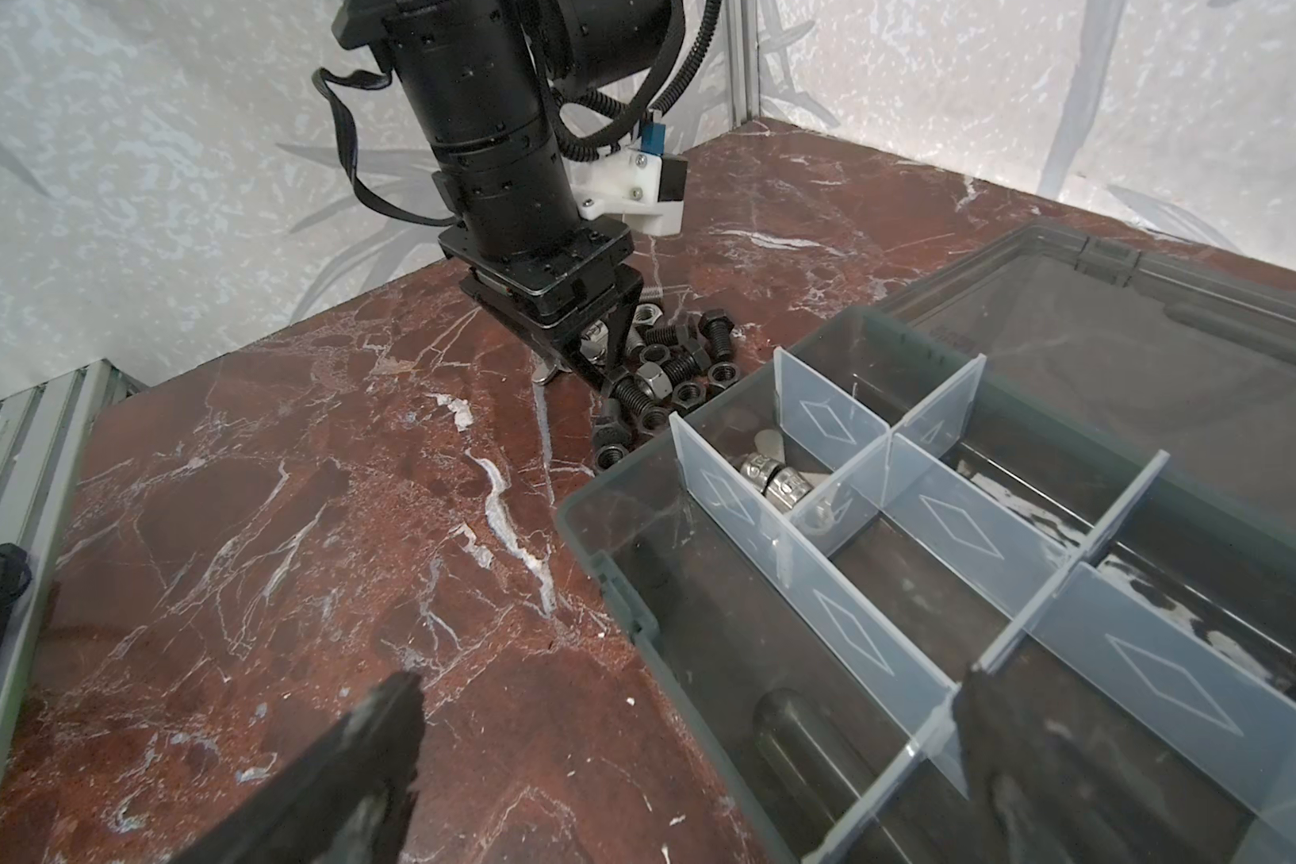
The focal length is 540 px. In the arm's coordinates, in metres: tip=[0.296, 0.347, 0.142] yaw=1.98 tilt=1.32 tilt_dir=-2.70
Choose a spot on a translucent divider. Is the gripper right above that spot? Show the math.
Translucent divider: at (822, 416)
Where the gripper would land: (732, 863)
Gap right in the image ~ 0.059 m
Gap up in the image ~ 0.152 m
Image right, in the arm's axes = (cos(yaw), sin(yaw)) = (cos(1.98), sin(1.98)) = (-0.398, 0.917)
Image up, in the arm's axes = (-sin(yaw), cos(yaw)) = (-0.917, -0.398)
Move = gap right * image right + gap up * image up = 0.059 * (-0.398, 0.917) + 0.152 * (-0.917, -0.398) = (-0.163, -0.006) m
Target = tip + move = (0.296, 0.347) + (-0.163, -0.006) = (0.133, 0.341) m
Length of the move = sqrt((-0.163)**2 + (-0.006)**2) = 0.163 m
Lined up (within 0.02 m)? 0.163 >= 0.02, so no
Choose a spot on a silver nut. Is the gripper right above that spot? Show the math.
Silver nut: at (652, 379)
Where the gripper would land: (732, 863)
Gap right in the image ~ -0.028 m
Gap up in the image ~ 0.206 m
Image right, in the arm's axes = (cos(yaw), sin(yaw)) = (cos(1.98), sin(1.98)) = (-0.398, 0.917)
Image up, in the arm's axes = (-sin(yaw), cos(yaw)) = (-0.917, -0.398)
Move = gap right * image right + gap up * image up = -0.028 * (-0.398, 0.917) + 0.206 * (-0.917, -0.398) = (-0.178, -0.108) m
Target = tip + move = (0.296, 0.347) + (-0.178, -0.108) = (0.118, 0.239) m
Length of the move = sqrt((-0.178)**2 + (-0.108)**2) = 0.208 m
Lined up (within 0.02 m)? 0.208 >= 0.02, so no
